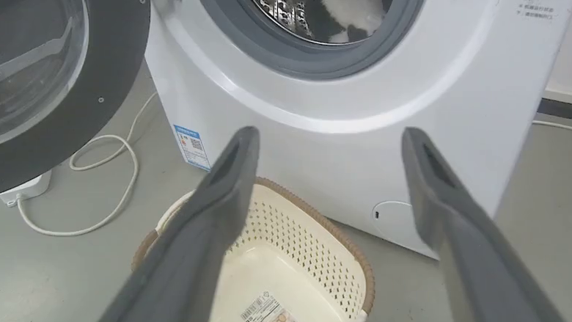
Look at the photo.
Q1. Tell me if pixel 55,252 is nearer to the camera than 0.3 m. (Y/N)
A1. N

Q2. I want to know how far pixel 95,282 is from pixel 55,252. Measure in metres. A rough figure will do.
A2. 0.13

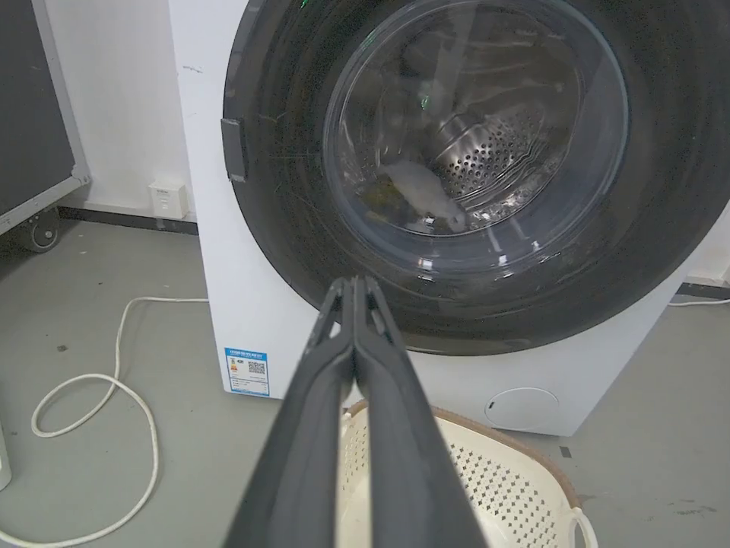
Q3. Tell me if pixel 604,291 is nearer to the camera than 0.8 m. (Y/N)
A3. Y

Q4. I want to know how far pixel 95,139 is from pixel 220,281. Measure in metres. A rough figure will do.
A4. 0.84

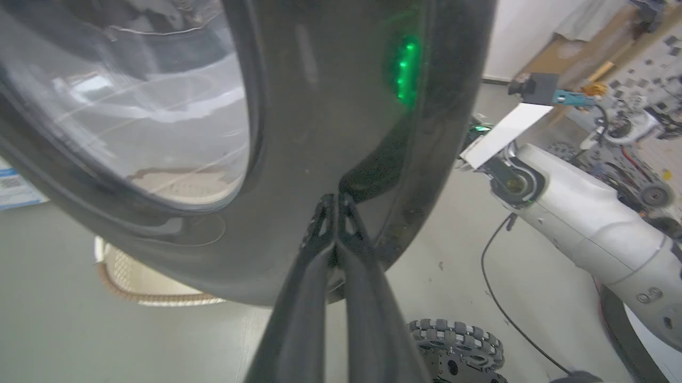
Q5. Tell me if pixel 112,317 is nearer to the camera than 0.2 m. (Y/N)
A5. N

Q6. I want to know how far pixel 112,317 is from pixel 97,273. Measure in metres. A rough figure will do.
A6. 0.09

